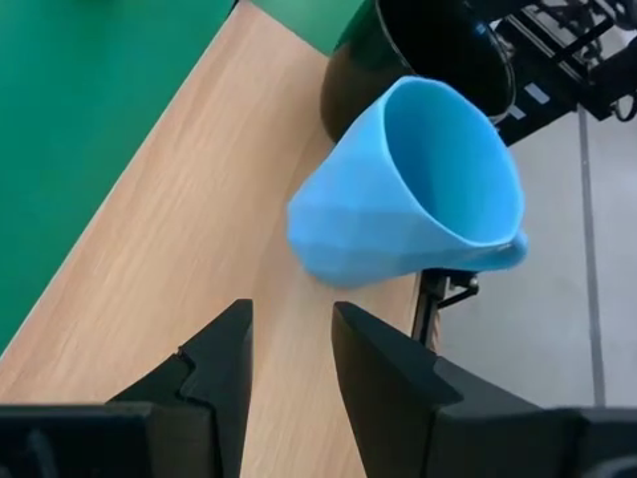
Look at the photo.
Q1. If the blue mug near (x=406, y=206) were picked up and set down right beside the black mug near (x=427, y=39), would it have moved mostly away from the camera or toward the camera?
A1. Away from the camera.

Q2. From the camera's perspective, should a hand pushing the black mug near (x=427, y=39) sideways toward the gripper start on its left or right side?
A2. Right.

Q3. Judged from the camera's view, is the sentence 'the black mug near (x=427, y=39) is not on the gripper's left' true or false?
A3. True.

